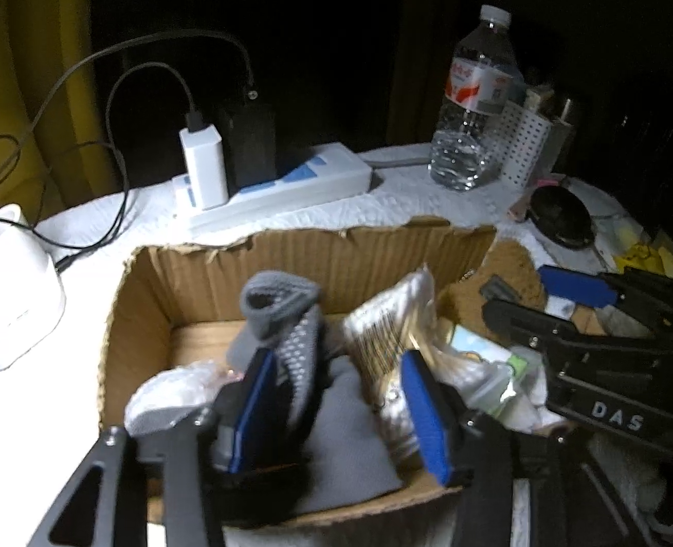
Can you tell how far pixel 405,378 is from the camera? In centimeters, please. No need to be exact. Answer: I'd say 11 cm.
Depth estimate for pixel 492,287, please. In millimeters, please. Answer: It's roughly 175 mm from the lens.
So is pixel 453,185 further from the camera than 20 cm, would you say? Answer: Yes.
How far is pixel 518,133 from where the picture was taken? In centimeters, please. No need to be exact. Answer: Roughly 34 cm.
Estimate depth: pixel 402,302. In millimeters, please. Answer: Pixel 402,302 sits about 147 mm away.
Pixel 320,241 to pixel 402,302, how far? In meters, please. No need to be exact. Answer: About 0.05 m, straight-line.
